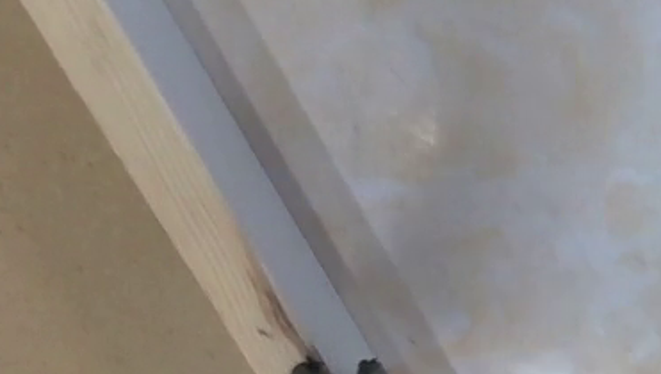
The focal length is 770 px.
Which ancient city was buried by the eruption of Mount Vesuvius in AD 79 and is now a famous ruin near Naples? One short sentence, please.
Pompeii was buried by the eruption of Mount Vesuvius in AD 79.
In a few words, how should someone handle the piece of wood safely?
Gently, watching for splinters.
Estimate how far from the lens the wood strip at column 122, row 107 is. Give it in centimetres. Round it.
16 centimetres
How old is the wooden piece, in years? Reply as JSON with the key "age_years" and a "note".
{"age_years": null, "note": "The photo can't show how old the wood is."}
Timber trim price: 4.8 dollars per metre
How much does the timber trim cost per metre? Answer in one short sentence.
The timber trim costs 4.8 dollars per metre.
distance from camera to the spot at column 647, row 50 in centimetres? Round it.
14 centimetres
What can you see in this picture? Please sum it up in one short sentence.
There is a pale wooden strip, a whitish-grey band beside it, a plain brown surface, a mottled grey and beige surface, and two dark tips at the bottom edge.
